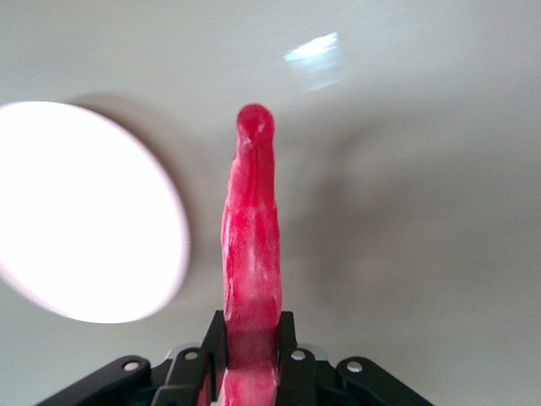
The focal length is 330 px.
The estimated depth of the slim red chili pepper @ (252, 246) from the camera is 5.0in.
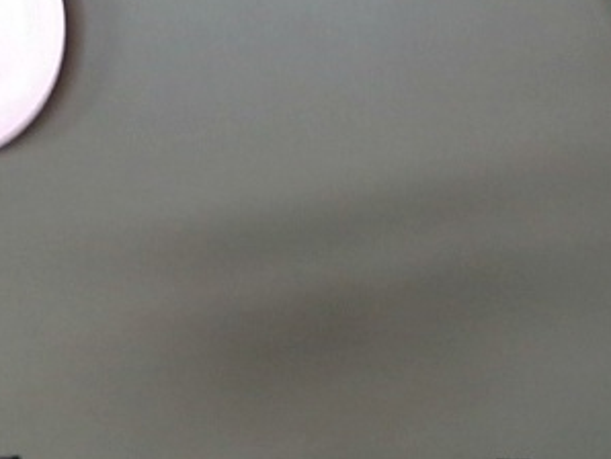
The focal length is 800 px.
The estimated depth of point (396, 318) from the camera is 23.7in.
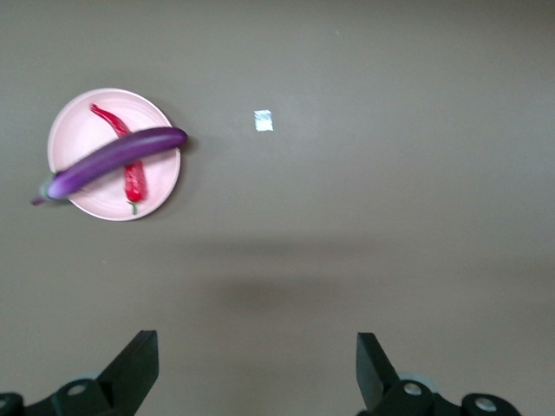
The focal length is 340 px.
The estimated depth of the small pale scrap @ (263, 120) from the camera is 20.6in.
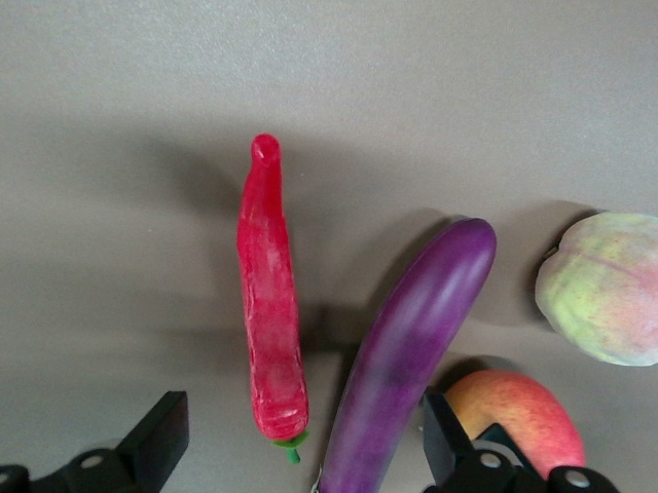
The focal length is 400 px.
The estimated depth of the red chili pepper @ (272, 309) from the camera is 7.4in.
